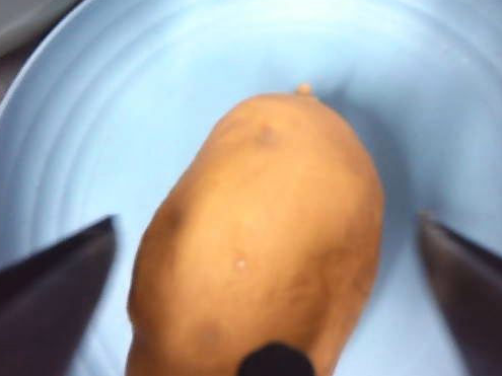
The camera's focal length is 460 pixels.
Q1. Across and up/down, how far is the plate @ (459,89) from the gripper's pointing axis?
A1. 64 mm right, then 32 mm up

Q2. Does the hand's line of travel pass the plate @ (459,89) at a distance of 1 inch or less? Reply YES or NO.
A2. NO

